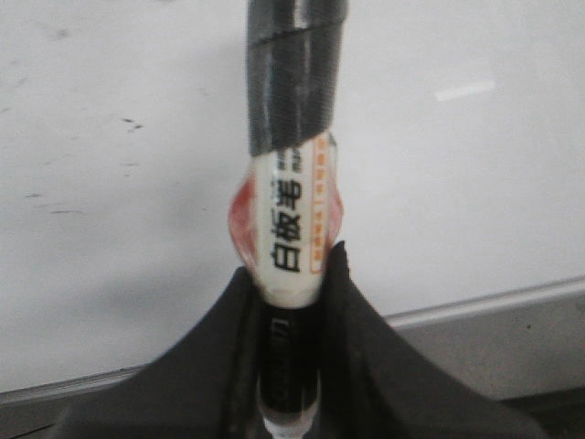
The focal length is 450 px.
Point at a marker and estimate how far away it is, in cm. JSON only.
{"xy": [285, 214], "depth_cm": 9.4}
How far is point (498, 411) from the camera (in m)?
0.060
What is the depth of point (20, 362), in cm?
29.5
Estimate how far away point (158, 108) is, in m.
0.175
